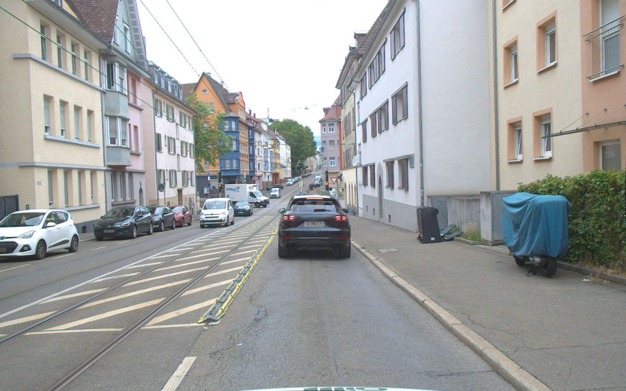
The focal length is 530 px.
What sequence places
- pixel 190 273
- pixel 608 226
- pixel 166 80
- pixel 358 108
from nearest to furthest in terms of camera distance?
pixel 608 226 → pixel 190 273 → pixel 358 108 → pixel 166 80

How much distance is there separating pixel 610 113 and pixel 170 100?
4176 cm

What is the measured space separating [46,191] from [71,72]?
6793 millimetres

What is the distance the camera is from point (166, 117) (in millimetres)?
47478

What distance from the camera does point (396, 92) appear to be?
24.0 meters

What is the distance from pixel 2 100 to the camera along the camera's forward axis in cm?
2330

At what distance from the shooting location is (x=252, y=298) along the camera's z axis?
8.42 meters

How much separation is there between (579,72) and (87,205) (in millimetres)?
25081

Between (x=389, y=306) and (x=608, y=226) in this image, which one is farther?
(x=608, y=226)

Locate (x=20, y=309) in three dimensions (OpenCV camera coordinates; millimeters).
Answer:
(-4725, 1765, 8360)

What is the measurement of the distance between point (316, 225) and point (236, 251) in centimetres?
451

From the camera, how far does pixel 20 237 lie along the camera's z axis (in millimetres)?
15698

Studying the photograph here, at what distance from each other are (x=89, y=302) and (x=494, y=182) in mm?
15983

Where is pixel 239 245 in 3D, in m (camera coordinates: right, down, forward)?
(-2.84, 1.84, 19.03)

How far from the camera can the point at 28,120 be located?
2337cm

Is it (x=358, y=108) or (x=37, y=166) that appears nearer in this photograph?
(x=37, y=166)

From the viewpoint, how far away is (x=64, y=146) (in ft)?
86.7

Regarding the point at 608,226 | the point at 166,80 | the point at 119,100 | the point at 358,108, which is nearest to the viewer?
the point at 608,226

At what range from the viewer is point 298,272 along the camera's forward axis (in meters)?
11.5

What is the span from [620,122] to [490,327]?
8.33 m

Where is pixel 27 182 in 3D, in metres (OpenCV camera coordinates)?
(-12.94, -0.42, 23.40)

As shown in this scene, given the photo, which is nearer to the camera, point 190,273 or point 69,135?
point 190,273

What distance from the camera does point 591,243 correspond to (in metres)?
8.97
